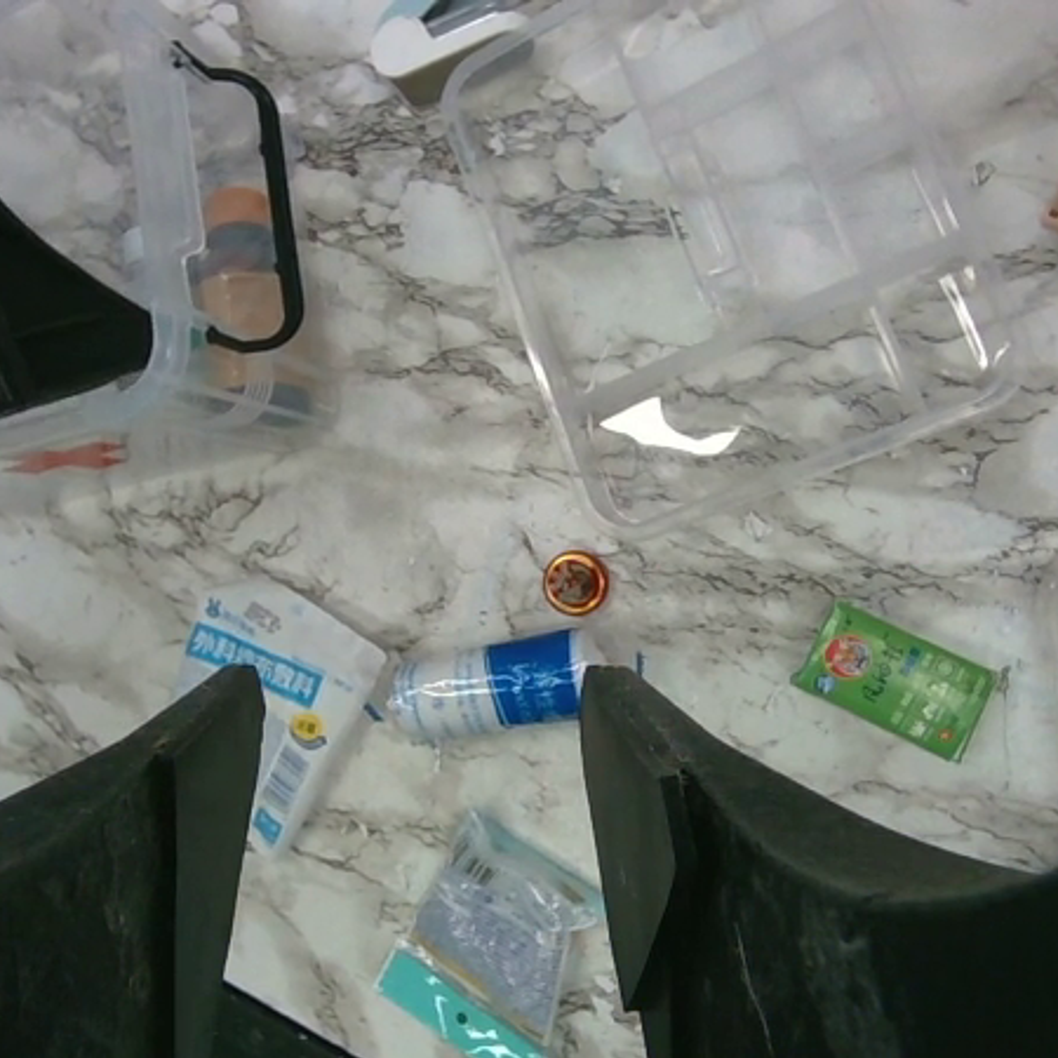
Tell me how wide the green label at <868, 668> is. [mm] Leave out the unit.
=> 32
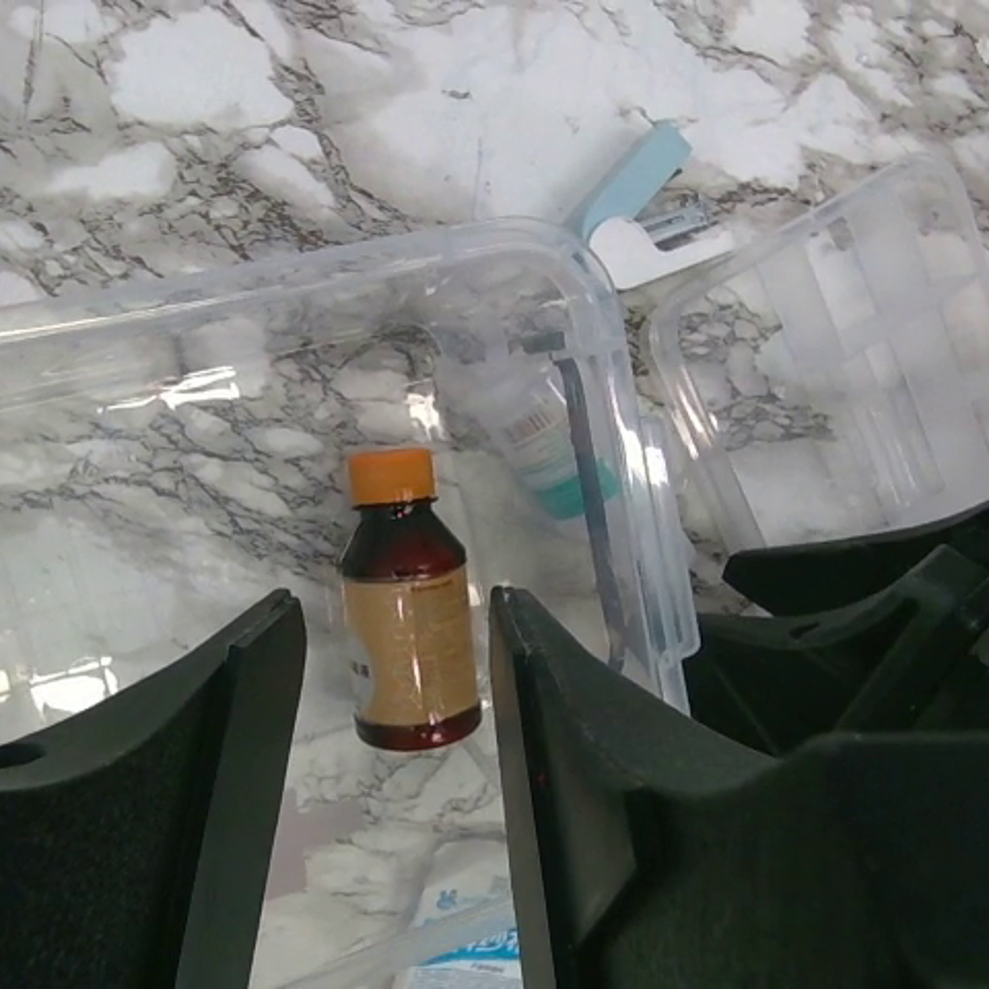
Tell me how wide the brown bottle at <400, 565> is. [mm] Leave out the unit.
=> 40
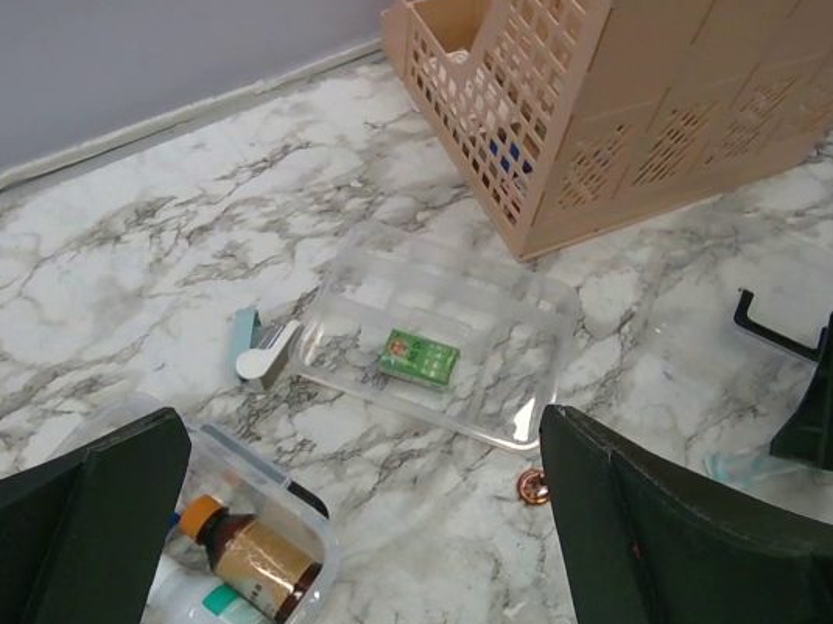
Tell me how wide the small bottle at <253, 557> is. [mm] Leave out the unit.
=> 41
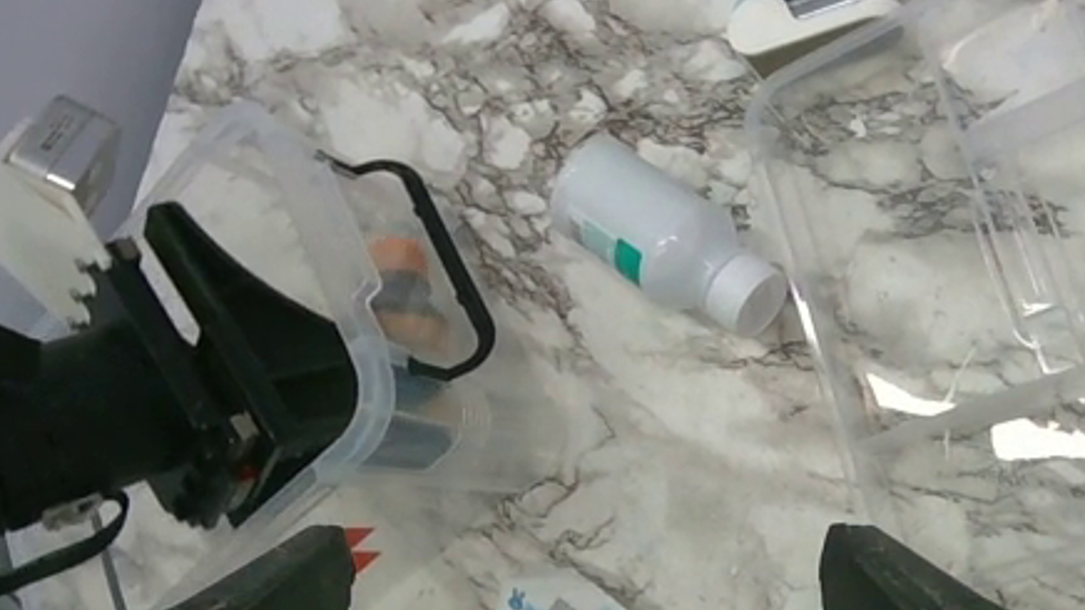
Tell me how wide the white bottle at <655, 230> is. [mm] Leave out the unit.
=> 40
